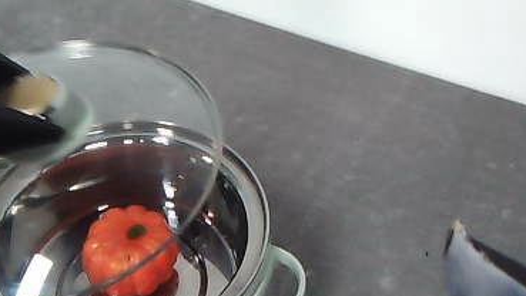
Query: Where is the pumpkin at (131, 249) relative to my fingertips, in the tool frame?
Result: left 2.9in, down 8.7in, forward 13.6in
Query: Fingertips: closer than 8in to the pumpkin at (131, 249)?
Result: no
